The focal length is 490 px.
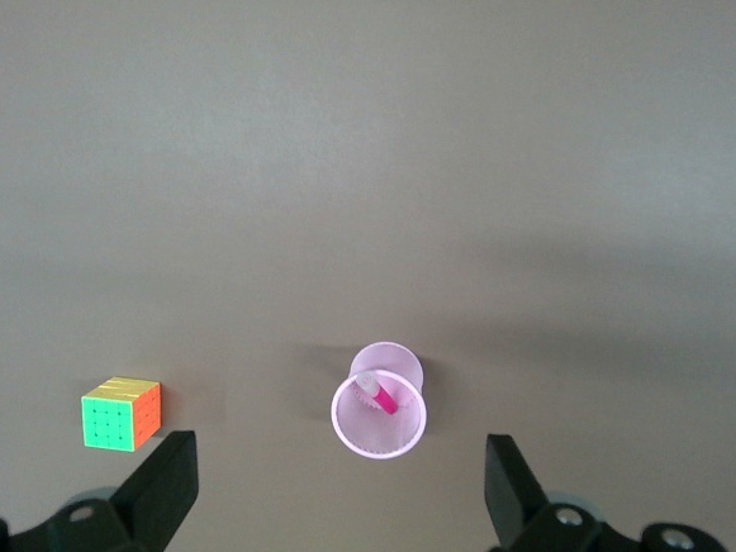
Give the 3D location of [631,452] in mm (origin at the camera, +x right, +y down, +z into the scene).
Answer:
(294, 198, 540)

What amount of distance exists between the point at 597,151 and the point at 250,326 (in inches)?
16.42

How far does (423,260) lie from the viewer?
0.530m

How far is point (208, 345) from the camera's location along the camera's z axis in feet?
1.893

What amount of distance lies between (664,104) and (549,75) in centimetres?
11.6

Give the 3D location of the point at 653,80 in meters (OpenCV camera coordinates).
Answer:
(0.278, -0.191, 0.473)

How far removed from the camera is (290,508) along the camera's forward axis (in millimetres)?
602

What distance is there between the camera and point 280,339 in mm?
566

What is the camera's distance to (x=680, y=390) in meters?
0.522

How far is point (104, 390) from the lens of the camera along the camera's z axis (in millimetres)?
560

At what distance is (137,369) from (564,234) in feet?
1.690

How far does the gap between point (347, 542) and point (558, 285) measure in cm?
40.0

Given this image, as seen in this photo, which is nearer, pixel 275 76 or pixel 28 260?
pixel 275 76

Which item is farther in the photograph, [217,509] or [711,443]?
[217,509]

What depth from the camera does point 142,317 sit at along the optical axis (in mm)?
581

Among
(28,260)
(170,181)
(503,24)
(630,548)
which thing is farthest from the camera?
(28,260)

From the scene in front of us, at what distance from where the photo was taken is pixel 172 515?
0.441 feet

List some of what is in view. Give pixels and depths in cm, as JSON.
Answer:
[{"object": "colour-tiled puzzle cube", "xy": [122, 413], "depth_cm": 53.7}]
